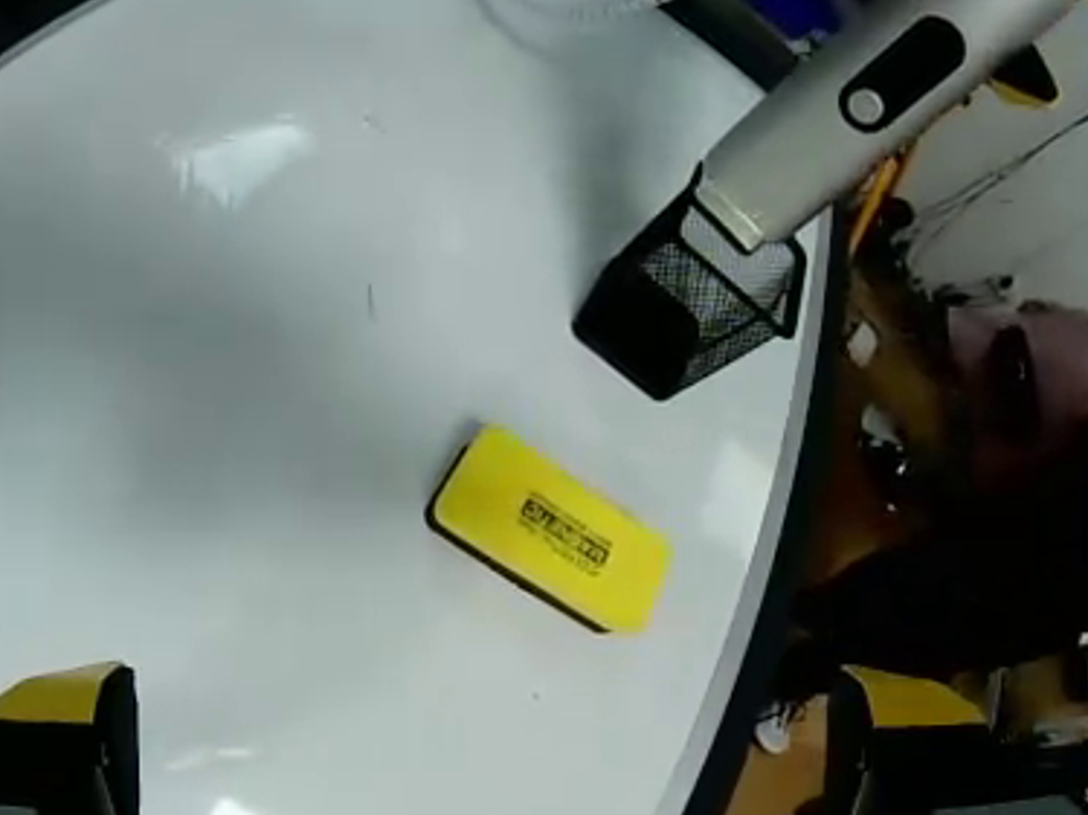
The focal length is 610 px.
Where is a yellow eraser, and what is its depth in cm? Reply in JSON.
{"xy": [509, 503], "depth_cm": 26.3}
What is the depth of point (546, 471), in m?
0.273
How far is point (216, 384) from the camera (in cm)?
25.0
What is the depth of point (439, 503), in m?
0.256
